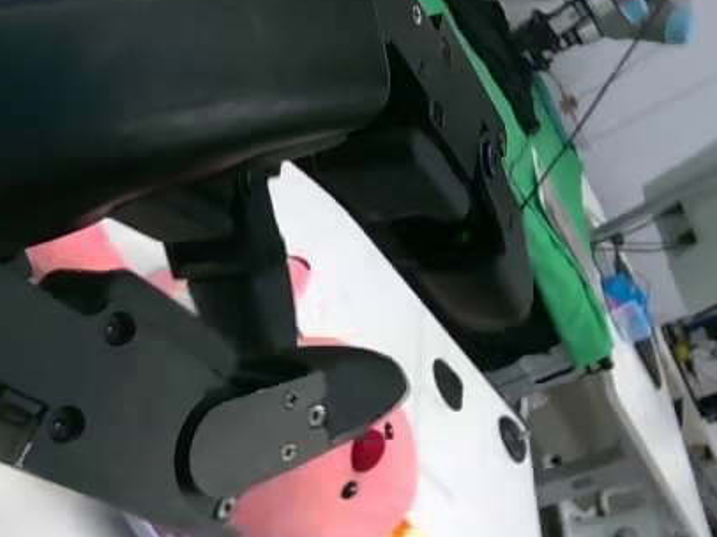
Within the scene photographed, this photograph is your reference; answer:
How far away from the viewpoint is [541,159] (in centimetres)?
122.6

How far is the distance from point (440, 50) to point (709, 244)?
1.455 m

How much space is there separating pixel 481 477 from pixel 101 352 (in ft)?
2.145

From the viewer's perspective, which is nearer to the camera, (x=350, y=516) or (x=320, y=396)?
(x=320, y=396)

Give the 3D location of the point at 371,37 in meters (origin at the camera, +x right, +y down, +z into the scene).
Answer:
(0.002, -0.030, 0.092)

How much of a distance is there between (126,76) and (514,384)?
3.689ft

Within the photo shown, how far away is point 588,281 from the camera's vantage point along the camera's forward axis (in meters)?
1.178

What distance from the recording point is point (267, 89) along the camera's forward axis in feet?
0.243

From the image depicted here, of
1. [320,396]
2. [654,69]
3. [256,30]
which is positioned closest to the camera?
[256,30]

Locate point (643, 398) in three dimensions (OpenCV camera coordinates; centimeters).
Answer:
(57.3, 26.1, 136.2)

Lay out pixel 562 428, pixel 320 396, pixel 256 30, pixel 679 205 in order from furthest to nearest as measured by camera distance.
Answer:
pixel 562 428, pixel 679 205, pixel 320 396, pixel 256 30

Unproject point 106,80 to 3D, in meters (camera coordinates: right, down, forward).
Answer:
(-0.020, -0.015, 0.059)

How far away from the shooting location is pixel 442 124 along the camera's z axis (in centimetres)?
12.6

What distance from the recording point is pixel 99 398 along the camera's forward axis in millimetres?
88

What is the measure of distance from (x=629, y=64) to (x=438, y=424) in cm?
158.5

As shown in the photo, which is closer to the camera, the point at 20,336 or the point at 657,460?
the point at 20,336

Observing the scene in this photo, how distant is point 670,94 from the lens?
1.942 meters

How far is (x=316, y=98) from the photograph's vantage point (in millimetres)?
81

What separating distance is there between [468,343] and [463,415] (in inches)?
14.99

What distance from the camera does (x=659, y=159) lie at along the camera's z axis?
2036 millimetres

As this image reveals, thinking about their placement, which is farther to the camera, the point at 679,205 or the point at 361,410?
the point at 679,205

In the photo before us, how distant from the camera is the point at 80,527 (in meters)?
0.310
